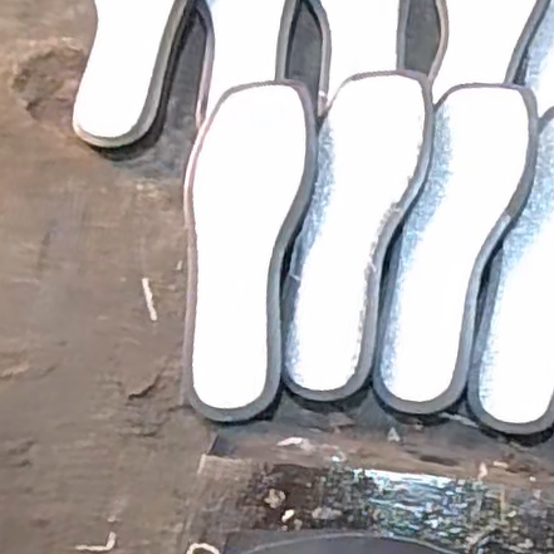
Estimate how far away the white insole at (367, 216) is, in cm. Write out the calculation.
Endpoints: (390, 71), (317, 401)
True span ≈ 22.8 cm
Span in pixels = sqrt((390 - 317)^2 + (401 - 71)^2) = 338 px
Focal length ≈ 770 px
Depth = focal length * true span / span in pixels = 770 * 22.8 / 338 = 51.9 cm
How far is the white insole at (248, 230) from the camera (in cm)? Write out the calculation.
Endpoints: (264, 83), (210, 420)
True span ≈ 22.9 cm
Span in pixels = sqrt((264 - 210)^2 + (420 - 83)^2) = 341 px
Depth = focal length * true span / span in pixels = 770 * 22.9 / 341 = 51.7 cm
